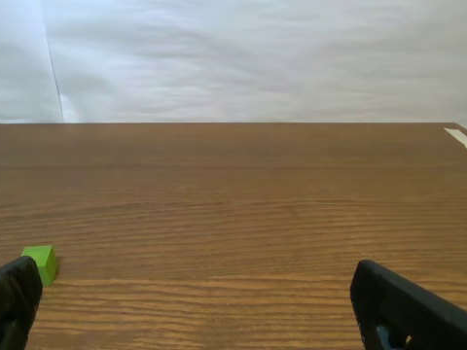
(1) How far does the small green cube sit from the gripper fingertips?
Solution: Right now, the small green cube is 9.9 inches from the gripper tips.
